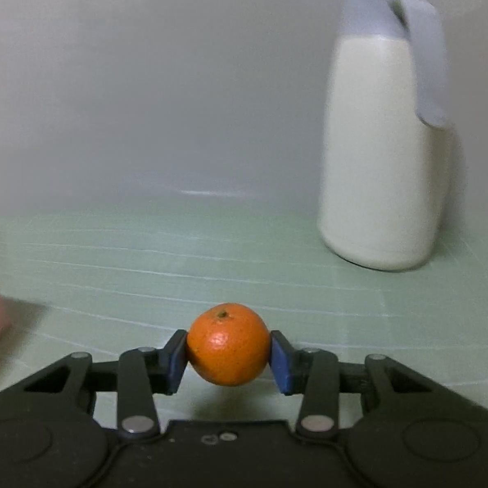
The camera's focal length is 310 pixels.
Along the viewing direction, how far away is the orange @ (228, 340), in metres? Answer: 0.115 metres.
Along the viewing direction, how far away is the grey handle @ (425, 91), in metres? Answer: 0.142 metres.
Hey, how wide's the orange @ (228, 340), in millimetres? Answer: 34 millimetres.
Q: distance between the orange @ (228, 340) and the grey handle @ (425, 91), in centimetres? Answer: 19.3 centimetres.
